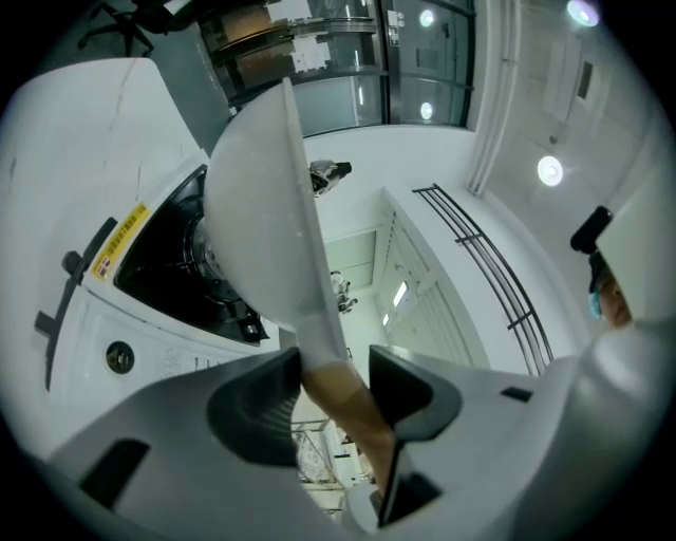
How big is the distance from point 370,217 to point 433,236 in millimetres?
1607

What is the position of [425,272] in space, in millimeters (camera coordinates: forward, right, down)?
(2587, 1576, 28)

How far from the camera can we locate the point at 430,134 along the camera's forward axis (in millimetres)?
2058

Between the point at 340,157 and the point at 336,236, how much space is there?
68.32 inches

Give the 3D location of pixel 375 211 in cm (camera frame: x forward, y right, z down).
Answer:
(331.2, 87.6, -128.4)

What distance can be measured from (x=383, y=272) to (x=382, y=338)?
97.85 inches

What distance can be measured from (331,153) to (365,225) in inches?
70.28

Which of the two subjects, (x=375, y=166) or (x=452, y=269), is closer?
(x=452, y=269)

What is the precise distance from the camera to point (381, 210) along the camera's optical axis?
3.32 metres

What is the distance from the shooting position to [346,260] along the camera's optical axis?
4.68m

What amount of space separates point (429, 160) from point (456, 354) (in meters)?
3.52

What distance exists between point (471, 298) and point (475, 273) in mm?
421

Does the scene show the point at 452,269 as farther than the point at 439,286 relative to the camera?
No

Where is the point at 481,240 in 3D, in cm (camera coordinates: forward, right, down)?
(207.7, 241.0, -49.9)

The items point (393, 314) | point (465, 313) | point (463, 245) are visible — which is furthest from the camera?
point (393, 314)

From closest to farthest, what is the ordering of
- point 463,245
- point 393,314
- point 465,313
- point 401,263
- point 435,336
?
1. point 465,313
2. point 463,245
3. point 435,336
4. point 401,263
5. point 393,314

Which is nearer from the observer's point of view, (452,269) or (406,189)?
(452,269)

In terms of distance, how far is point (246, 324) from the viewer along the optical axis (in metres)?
0.22

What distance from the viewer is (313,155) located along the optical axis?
2.18 m

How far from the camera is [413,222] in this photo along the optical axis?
230.3cm

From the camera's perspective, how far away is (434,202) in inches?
106.41

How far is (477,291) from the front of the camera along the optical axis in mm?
1598

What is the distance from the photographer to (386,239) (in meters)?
4.03
